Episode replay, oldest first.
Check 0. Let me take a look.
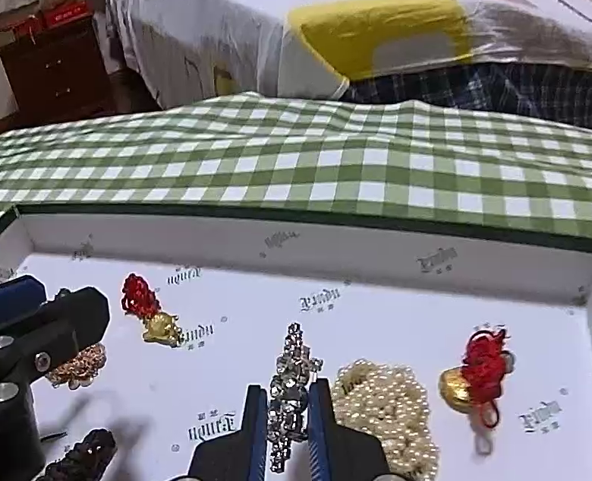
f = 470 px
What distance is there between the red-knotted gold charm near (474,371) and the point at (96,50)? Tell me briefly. Approximately 210.0 centimeters.
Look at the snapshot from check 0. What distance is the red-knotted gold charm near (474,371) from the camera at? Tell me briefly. 15.2 centimeters from the camera.
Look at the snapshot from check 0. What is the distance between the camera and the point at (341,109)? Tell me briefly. About 41.2 centimeters from the camera.
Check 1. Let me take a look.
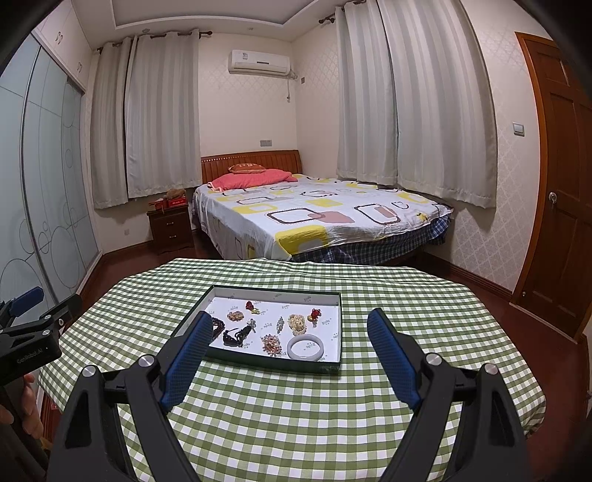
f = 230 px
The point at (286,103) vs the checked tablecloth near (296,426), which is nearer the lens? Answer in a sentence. The nearer one is the checked tablecloth near (296,426).
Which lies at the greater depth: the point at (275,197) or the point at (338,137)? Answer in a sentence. The point at (338,137) is deeper.
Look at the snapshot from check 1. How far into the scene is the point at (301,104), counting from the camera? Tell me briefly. Depth: 258.4 centimeters.
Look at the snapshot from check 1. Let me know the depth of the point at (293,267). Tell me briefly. 74.5 centimeters from the camera.
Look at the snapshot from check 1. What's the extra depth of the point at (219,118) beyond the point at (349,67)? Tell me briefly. Roughly 66.9 centimeters.
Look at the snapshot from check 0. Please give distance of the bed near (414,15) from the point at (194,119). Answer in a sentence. I get 25.9 centimeters.
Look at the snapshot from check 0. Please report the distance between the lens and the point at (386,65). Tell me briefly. Roughly 46.3 centimeters.
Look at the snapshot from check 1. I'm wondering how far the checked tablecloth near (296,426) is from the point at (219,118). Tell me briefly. Around 292.2 centimeters, point to point.
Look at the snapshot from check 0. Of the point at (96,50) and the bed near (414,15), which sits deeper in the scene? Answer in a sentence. The farther one is the point at (96,50).
